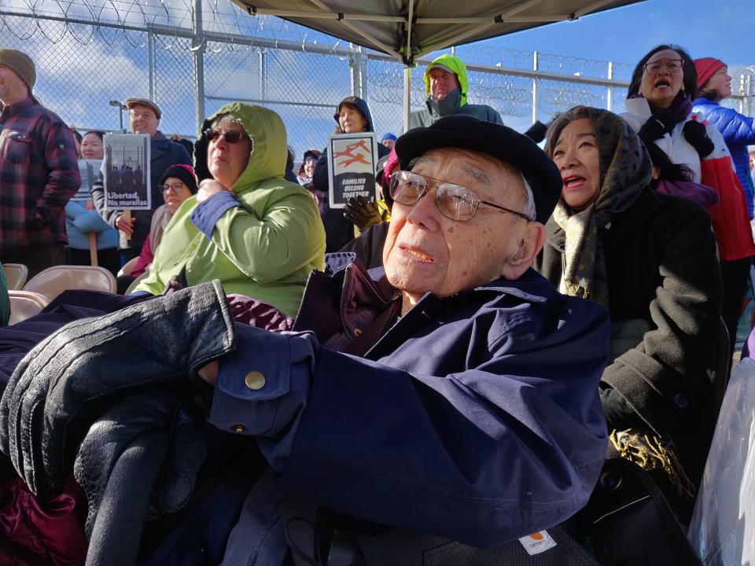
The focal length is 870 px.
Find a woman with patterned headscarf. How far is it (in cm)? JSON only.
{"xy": [640, 295], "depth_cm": 167.6}
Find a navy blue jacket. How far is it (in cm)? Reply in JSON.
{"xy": [432, 414], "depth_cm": 92.9}
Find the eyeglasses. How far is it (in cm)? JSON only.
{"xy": [443, 196], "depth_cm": 125.0}
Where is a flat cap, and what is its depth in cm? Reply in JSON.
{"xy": [495, 148], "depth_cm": 121.3}
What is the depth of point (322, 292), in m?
1.286
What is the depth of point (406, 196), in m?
1.300
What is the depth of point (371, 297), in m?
1.369
